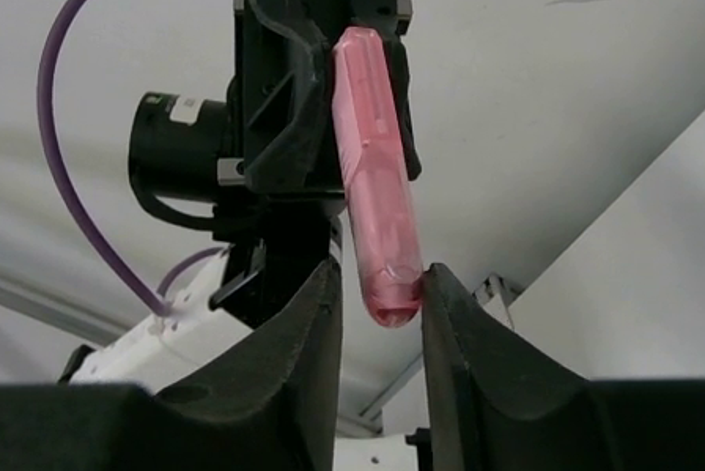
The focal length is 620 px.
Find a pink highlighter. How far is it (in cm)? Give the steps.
Position in the image: (373, 167)
Edge pixels: (343, 182), (407, 171)
Span in the image = √((407 − 343)² + (182 − 171)²) = 65 px
Physical span ≈ 1.6 cm
Distance from the camera = focal length × physical span / span in the image = 620 × 1.6 / 65 = 15.3 cm
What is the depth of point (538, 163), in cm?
81.1
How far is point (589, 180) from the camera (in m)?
0.83
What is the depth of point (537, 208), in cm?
84.9
